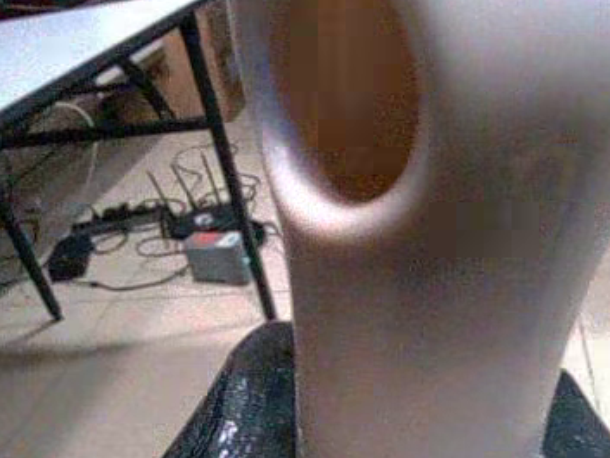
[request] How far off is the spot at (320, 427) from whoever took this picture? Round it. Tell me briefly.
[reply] About 0.06 meters.
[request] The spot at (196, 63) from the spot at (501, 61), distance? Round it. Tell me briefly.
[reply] Straight line: 1.11 meters.
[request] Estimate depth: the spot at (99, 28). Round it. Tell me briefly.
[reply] The depth is 1.02 meters.
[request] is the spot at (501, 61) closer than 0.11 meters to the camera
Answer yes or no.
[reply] yes
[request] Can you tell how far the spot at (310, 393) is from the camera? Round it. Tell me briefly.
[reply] Approximately 0.06 meters.
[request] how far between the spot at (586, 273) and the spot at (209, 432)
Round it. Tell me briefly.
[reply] Roughly 0.04 meters in a straight line.
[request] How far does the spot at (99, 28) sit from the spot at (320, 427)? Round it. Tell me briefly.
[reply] Best guess: 1.04 meters.
